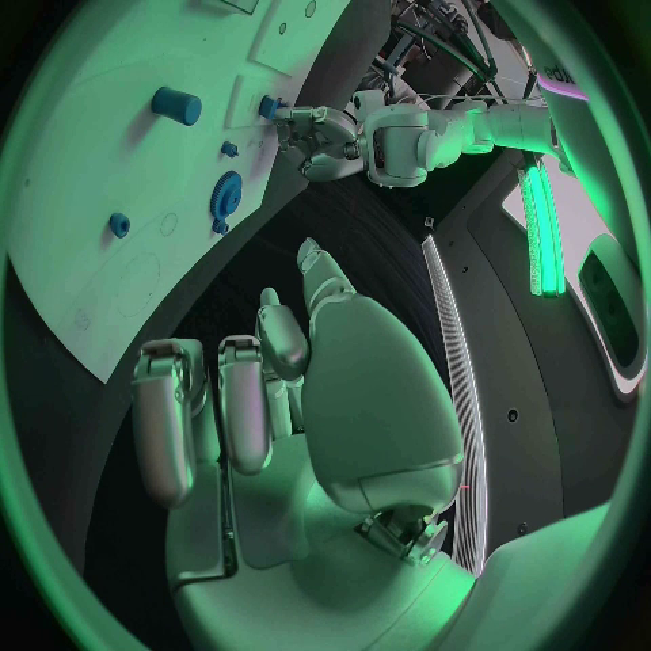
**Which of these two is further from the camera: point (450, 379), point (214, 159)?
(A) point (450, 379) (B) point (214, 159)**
A

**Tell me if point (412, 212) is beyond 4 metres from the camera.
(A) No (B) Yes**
A

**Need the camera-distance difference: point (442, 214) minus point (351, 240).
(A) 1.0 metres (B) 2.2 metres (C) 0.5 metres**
A

